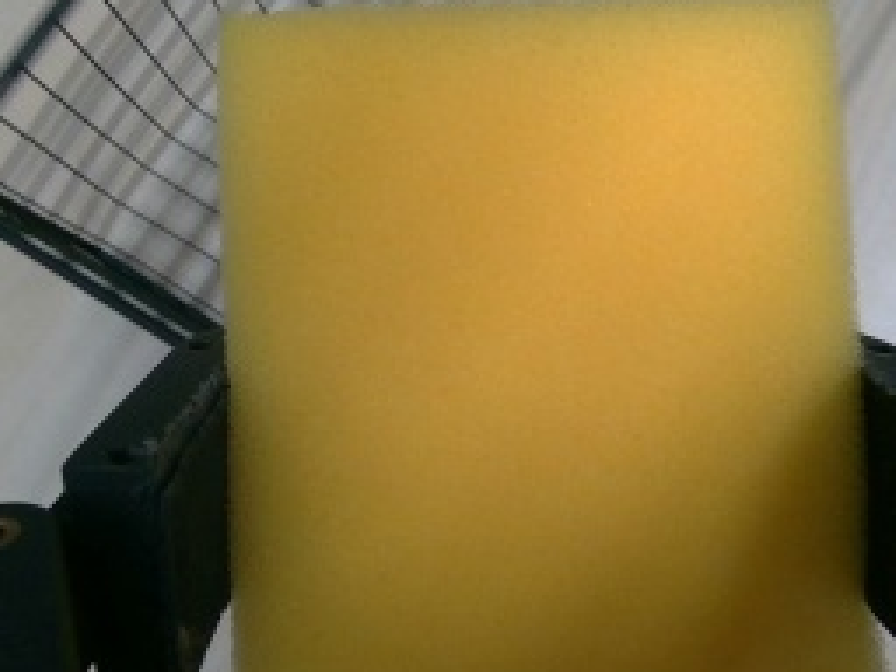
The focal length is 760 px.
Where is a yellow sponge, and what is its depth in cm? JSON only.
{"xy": [547, 484], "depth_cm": 7.8}
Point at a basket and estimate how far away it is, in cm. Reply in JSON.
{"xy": [78, 169], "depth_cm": 24.3}
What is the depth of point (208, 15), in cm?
25.0
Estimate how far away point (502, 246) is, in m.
0.079
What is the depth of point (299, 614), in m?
0.079
